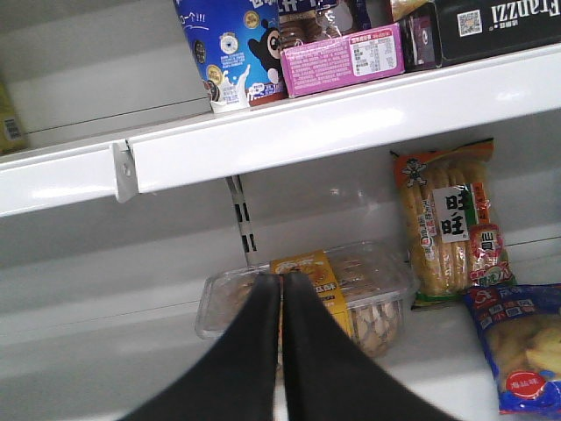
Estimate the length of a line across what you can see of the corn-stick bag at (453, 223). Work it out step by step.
Actual size ≈ 18.2 cm
Endpoints: (442, 151), (463, 289)
Size in the image = √((463 - 442)² + (289 - 151)²) = 140 px
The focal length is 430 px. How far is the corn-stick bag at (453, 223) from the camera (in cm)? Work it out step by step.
Depth = focal length · actual size / size in the image = 430 · 18.2 / 140 = 55.9 cm
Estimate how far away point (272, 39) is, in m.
0.352
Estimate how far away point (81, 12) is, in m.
0.575
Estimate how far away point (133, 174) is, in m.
0.266
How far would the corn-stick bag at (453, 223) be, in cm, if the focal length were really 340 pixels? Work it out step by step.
Depth = focal length · actual size / size in the image = 340 · 18.2 / 140 = 44.2 cm
